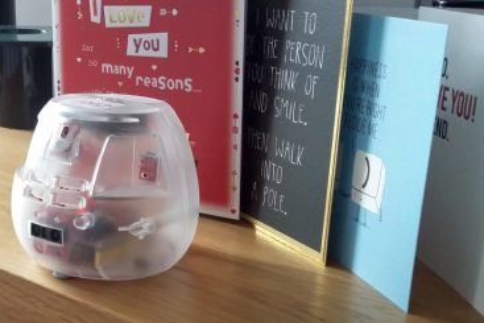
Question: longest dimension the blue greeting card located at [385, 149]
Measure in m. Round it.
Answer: Approx. 0.17 meters.

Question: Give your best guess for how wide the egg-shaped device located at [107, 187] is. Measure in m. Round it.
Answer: Approx. 0.13 meters.

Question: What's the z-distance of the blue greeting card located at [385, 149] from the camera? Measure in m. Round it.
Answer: Approx. 0.70 meters.

